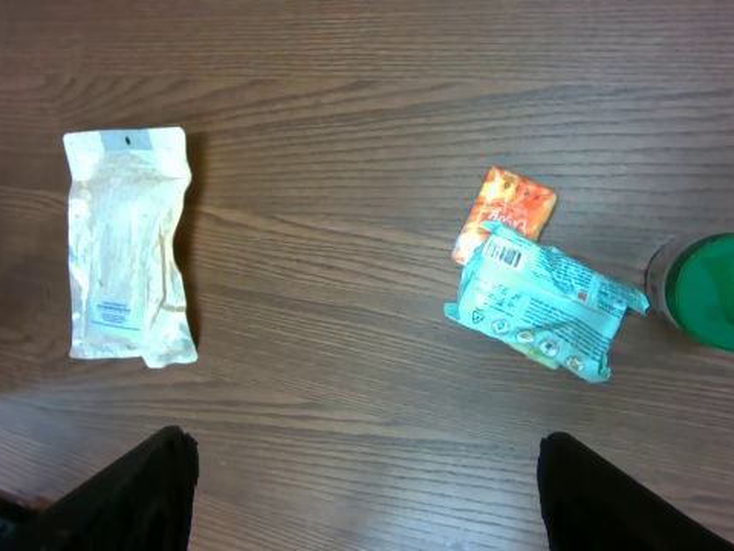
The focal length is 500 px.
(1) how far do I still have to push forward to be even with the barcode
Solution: 0.251 meters
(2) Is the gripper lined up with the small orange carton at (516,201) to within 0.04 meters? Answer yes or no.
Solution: no
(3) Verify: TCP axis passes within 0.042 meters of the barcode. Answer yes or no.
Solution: no
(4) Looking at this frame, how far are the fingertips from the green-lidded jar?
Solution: 0.264 meters
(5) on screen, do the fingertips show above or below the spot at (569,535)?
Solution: above
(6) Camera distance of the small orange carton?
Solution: 0.358 meters
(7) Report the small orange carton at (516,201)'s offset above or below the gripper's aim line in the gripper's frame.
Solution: down: 0.030 meters
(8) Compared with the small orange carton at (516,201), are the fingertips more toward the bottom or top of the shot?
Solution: bottom
